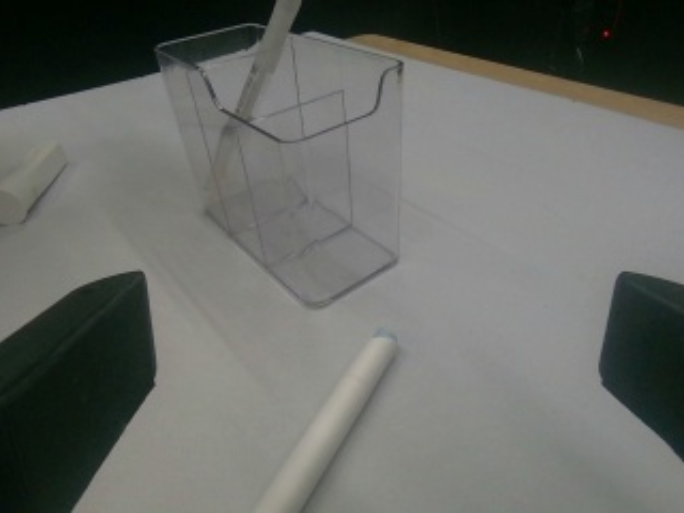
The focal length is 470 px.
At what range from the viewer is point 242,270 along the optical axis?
251mm

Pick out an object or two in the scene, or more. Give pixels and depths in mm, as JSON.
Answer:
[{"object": "box", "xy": [313, 199], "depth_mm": 188}]

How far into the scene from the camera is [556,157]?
1.085 ft

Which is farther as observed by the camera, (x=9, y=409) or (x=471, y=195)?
(x=471, y=195)

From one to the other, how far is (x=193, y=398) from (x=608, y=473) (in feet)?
0.50

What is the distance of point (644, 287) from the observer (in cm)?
7.9

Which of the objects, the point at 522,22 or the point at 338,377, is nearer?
the point at 338,377

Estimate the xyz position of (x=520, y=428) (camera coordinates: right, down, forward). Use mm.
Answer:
(65, 63, 170)

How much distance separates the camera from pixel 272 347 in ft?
0.68

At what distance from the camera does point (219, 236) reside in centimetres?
27.8

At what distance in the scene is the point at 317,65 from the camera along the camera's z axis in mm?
231

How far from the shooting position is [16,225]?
0.30 meters

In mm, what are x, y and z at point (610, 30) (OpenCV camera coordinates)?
(1030, -868, 1806)

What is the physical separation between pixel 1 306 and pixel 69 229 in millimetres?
71

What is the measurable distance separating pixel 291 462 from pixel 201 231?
0.551ft

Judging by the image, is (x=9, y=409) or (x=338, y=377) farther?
(x=338, y=377)

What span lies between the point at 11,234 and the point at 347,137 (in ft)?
0.80

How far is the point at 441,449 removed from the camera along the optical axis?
16.5 centimetres
